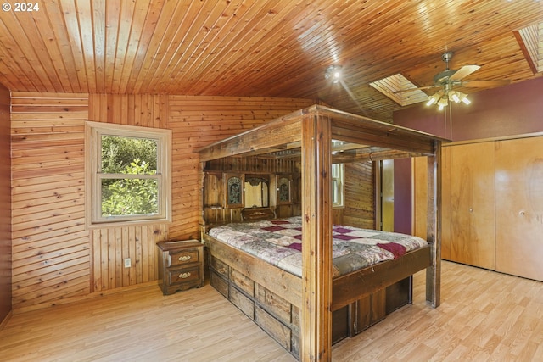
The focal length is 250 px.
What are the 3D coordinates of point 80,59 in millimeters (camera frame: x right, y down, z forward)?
(-1742, -1105, 2277)

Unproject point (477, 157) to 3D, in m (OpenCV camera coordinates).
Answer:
(3.38, -0.39, 4.11)

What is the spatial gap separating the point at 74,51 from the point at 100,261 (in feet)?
8.04

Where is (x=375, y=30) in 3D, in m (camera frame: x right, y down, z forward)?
(0.96, -1.39, 2.31)

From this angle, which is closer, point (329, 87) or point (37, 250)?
point (37, 250)

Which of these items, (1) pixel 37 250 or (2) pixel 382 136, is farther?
(1) pixel 37 250

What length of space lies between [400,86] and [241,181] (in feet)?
12.0

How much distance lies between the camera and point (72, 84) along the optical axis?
9.20 ft

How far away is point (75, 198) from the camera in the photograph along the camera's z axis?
306 centimetres

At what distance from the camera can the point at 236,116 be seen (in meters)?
4.26

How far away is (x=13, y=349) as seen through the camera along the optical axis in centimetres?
213

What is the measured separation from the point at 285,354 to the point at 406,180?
439 cm

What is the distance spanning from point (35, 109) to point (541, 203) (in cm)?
665

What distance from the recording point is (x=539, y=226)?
3.56m

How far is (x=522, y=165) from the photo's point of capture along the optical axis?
3.67 metres

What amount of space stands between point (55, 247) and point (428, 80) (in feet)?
19.0

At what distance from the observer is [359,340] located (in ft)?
7.36

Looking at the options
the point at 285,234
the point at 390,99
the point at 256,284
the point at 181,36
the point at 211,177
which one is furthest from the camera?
the point at 390,99

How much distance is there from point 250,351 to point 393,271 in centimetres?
148

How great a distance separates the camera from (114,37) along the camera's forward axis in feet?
6.50

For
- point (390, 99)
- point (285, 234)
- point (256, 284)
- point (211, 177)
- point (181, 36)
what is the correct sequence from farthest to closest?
1. point (390, 99)
2. point (211, 177)
3. point (285, 234)
4. point (256, 284)
5. point (181, 36)

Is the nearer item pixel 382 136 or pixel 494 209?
pixel 382 136

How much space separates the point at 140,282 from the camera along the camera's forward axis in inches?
136
